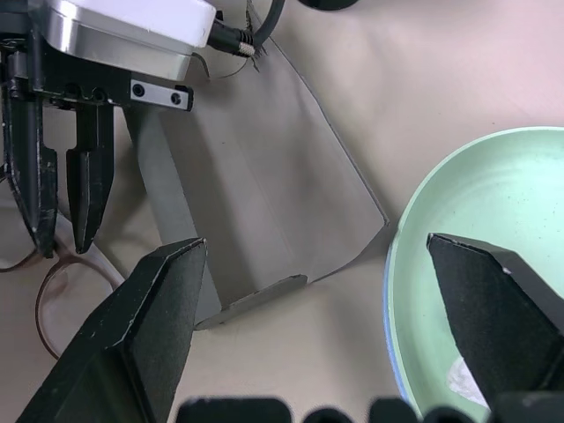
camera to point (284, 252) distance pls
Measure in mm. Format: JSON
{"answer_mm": 150}

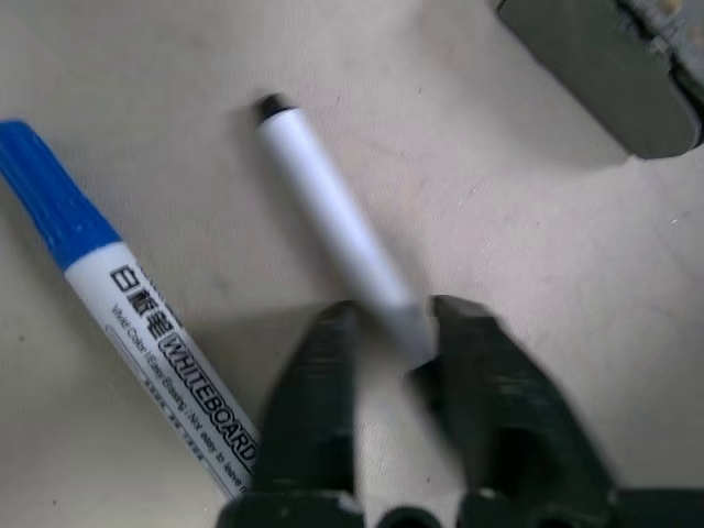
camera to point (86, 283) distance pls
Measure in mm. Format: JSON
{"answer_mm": 89}

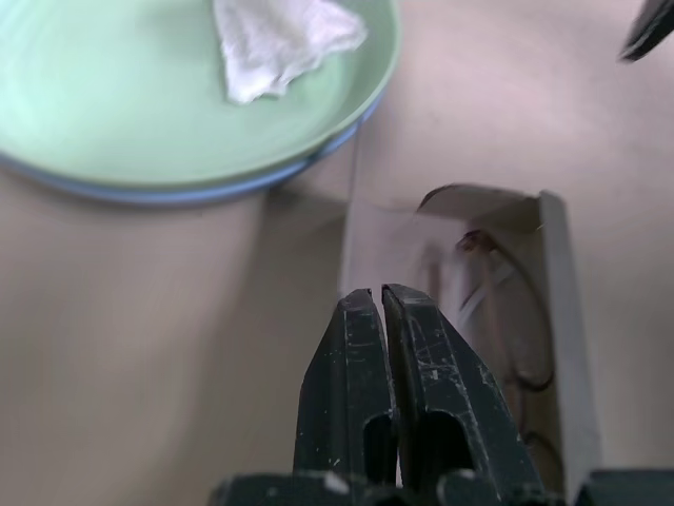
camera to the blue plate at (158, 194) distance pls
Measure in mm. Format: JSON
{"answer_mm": 129}

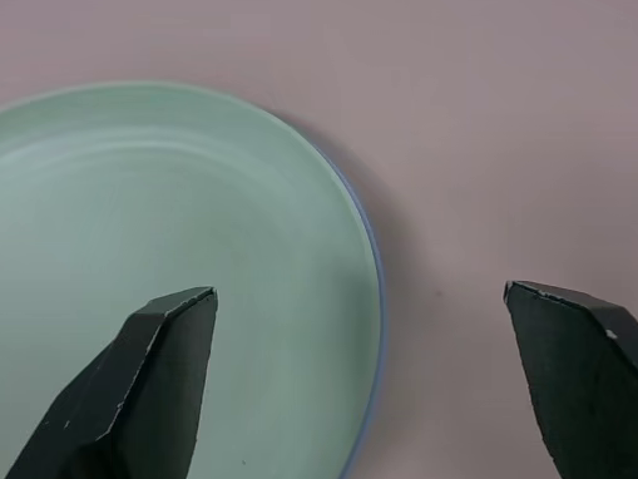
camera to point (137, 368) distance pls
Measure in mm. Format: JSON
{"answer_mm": 67}

